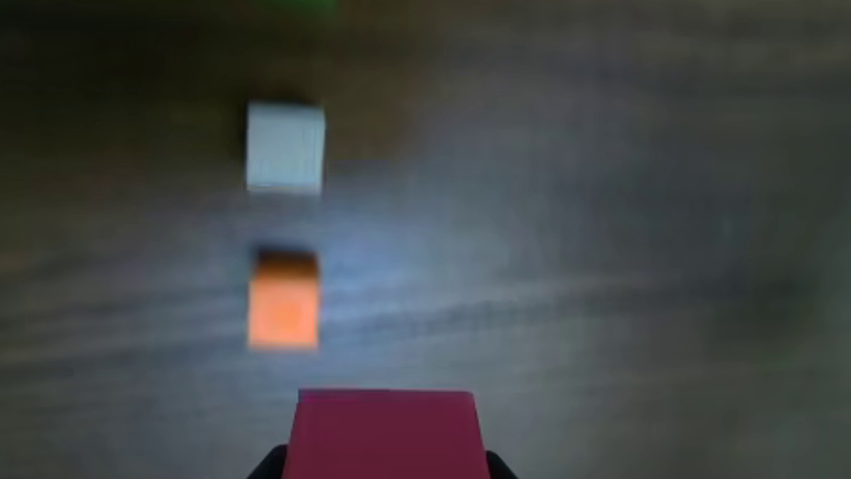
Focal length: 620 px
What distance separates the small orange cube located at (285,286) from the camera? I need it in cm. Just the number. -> 22.1
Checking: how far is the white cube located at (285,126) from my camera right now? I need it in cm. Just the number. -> 21.6
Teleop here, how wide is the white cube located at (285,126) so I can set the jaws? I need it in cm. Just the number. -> 2.7
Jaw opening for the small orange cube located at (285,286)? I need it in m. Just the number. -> 0.025
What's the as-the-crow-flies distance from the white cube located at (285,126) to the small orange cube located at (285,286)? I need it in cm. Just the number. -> 5.6
